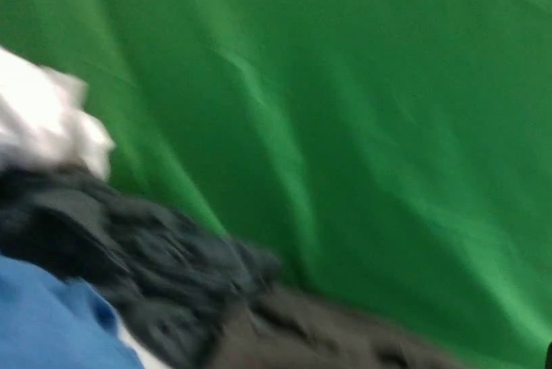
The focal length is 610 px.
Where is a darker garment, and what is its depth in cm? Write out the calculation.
Position in the image: (60, 222)
Edges: (13, 170), (223, 311)
Size in the image = √((223 - 13)² + (311 - 170)²) = 253 px
Actual size ≈ 21.7 cm
Distance = focal length · actual size / size in the image = 610 · 21.7 / 253 = 52.3 cm
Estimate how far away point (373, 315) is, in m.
0.747
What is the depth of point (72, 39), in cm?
60.1
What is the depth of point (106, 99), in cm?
62.1
